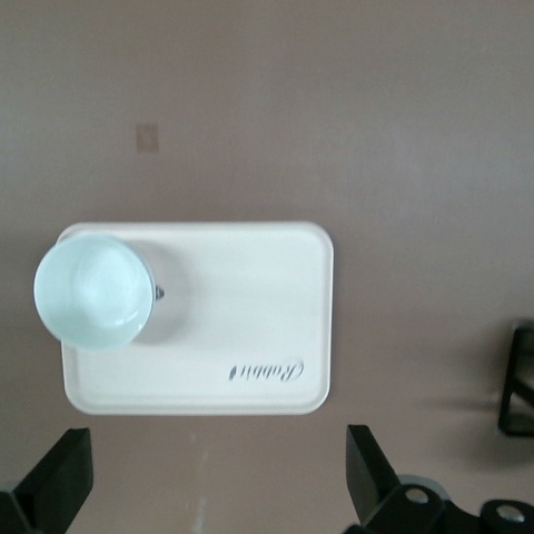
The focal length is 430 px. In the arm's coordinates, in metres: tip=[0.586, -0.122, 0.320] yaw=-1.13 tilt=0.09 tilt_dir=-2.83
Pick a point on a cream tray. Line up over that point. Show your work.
Cream tray: at (256, 300)
Spot straight below the gripper: (242, 277)
Error right in the image: about 0.015 m
Error up in the image: about -0.028 m
Image right, in the arm's axes = (cos(yaw), sin(yaw)) = (cos(-1.13), sin(-1.13)) = (0.427, -0.904)
Image up, in the arm's axes = (-sin(yaw), cos(yaw)) = (0.904, 0.427)
Move = error right * image right + error up * image up = 0.015 * (0.427, -0.904) + (-0.028) * (0.904, 0.427) = (-0.019, -0.026) m
New position = tip + move = (0.586, -0.122) + (-0.019, -0.026) = (0.567, -0.148) m
Distance to move = sqrt((-0.019)^2 + (-0.026)^2) = 0.032 m
Lined up before moving (within 0.02 m)? 0.032 >= 0.02, so no
